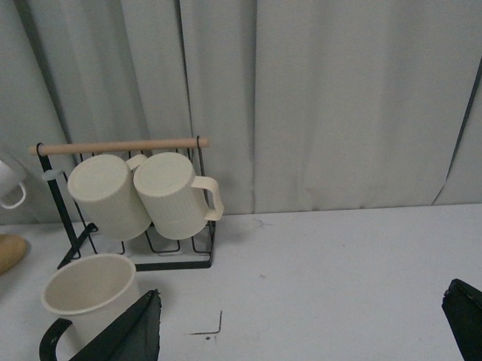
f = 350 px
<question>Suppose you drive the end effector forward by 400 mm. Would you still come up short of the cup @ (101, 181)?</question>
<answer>No</answer>
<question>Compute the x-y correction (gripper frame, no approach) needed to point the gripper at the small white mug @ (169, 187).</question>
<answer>Go 0.118 m left and 0.112 m down.</answer>
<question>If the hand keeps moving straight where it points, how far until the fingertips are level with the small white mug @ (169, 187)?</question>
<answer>0.301 m more.</answer>
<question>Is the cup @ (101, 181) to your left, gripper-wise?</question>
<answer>Yes</answer>
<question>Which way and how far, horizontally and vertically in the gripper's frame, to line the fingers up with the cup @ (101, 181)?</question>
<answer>Move 0.202 m left and 0.106 m down.</answer>
